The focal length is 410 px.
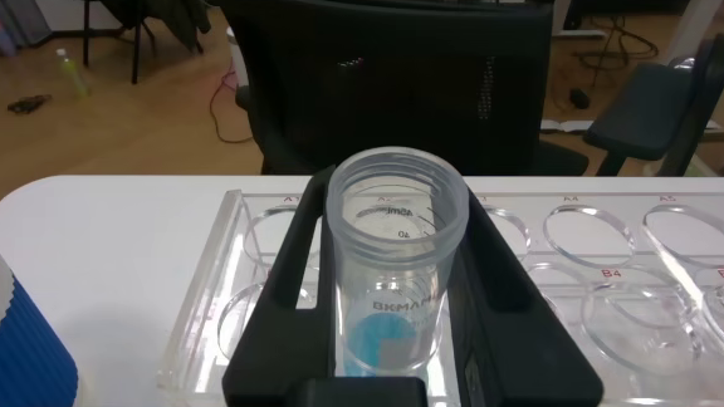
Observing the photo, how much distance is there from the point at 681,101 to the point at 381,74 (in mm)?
338

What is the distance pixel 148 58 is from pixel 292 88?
200.6cm

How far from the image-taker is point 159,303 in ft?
0.655

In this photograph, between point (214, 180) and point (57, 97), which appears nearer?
point (214, 180)

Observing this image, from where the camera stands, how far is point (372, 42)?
301 mm

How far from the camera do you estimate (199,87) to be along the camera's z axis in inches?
73.30

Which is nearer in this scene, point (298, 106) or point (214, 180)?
point (214, 180)

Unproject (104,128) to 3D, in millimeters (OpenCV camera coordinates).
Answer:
(-1052, -306, 1613)

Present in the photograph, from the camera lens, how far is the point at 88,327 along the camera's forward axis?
190mm

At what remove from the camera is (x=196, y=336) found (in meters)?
0.116

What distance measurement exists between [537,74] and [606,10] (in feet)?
9.145

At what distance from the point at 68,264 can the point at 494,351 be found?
23.7 cm

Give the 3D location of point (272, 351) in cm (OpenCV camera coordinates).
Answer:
(-1.7, 2.7, 7.5)

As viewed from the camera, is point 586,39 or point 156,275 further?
point 586,39

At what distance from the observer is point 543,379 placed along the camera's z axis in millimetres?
72

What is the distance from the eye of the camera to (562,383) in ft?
0.235

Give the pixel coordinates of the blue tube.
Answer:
(396, 278)

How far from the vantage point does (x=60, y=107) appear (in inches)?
68.76
